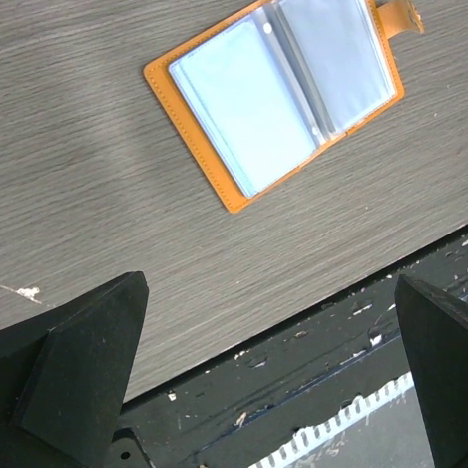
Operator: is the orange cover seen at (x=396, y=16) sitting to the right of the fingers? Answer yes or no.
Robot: Yes
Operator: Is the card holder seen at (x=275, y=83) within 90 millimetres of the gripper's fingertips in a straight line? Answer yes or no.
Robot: No
